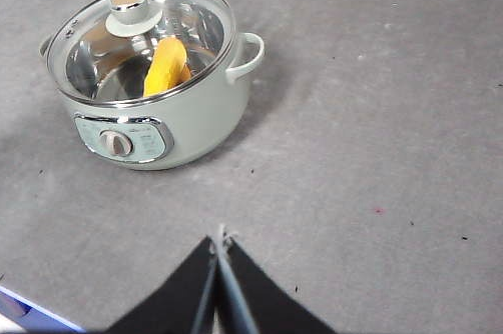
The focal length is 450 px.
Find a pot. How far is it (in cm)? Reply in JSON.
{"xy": [99, 55], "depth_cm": 62.4}
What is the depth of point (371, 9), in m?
0.728
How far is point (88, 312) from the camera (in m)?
0.491
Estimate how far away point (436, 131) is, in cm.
56.1
